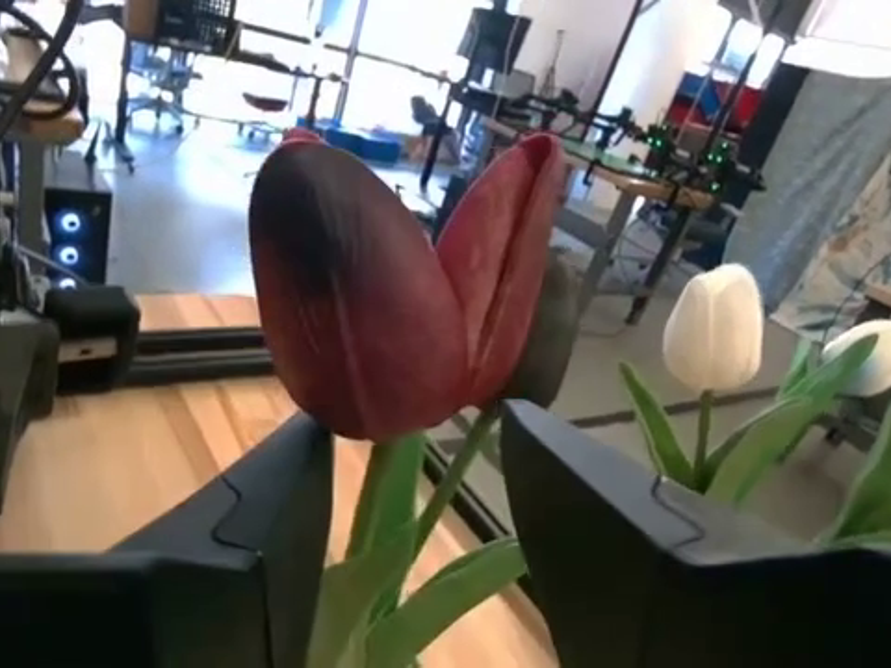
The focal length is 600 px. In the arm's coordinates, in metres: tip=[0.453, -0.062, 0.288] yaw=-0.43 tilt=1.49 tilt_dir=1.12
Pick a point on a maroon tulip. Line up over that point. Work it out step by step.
Maroon tulip: at (398, 318)
Spot straight below the gripper: (433, 429)
Error right in the image ~ -0.012 m
Error up in the image ~ -0.007 m (measured in the arm's xy plane; from this camera angle, the point appears above the landing spot)
Image right, in the arm's axes = (cos(yaw), sin(yaw)) = (cos(-0.43), sin(-0.43)) = (0.909, -0.417)
Image up, in the arm's axes = (-sin(yaw), cos(yaw)) = (0.417, 0.909)
Move = error right * image right + error up * image up = -0.012 * (0.909, -0.417) + (-0.007) * (0.417, 0.909) = (-0.014, -0.001) m
Target = tip + move = (0.453, -0.062) + (-0.014, -0.001) = (0.439, -0.063) m
Length of the move = sqrt((-0.014)**2 + (-0.001)**2) = 0.014 m
Lined up already (within 0.02 m)? 0.014 < 0.02, so yes
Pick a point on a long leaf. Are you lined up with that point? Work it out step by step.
Long leaf: at (492, 566)
Spot straight below the gripper: (433, 429)
Error right in the image ~ 0.035 m
Error up in the image ~ 0.025 m (measured in the arm's xy plane; from this camera angle, the point appears below the landing spot)
Image right, in the arm's axes = (cos(yaw), sin(yaw)) = (cos(-0.43), sin(-0.43)) = (0.909, -0.417)
Image up, in the arm's axes = (-sin(yaw), cos(yaw)) = (0.417, 0.909)
Move = error right * image right + error up * image up = 0.035 * (0.909, -0.417) + 0.025 * (0.417, 0.909) = (0.042, 0.008) m
Target = tip + move = (0.453, -0.062) + (0.042, 0.008) = (0.495, -0.054) m
Length of the move = sqrt(0.042**2 + 0.008**2) = 0.043 m
Lined up (within 0.02 m)? 0.043 >= 0.02, so no
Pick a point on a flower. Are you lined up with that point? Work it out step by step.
Flower: at (715, 321)
Spot straight below the gripper: (433, 429)
Error right in the image ~ 0.115 m
Error up in the image ~ 0.104 m
Image right, in the arm's axes = (cos(yaw), sin(yaw)) = (cos(-0.43), sin(-0.43)) = (0.909, -0.417)
Image up, in the arm's axes = (-sin(yaw), cos(yaw)) = (0.417, 0.909)
Move = error right * image right + error up * image up = 0.115 * (0.909, -0.417) + 0.104 * (0.417, 0.909) = (0.148, 0.047) m
Target = tip + move = (0.453, -0.062) + (0.148, 0.047) = (0.601, -0.015) m
Length of the move = sqrt(0.148**2 + 0.047**2) = 0.155 m
Lined up (within 0.02 m)? 0.155 >= 0.02, so no
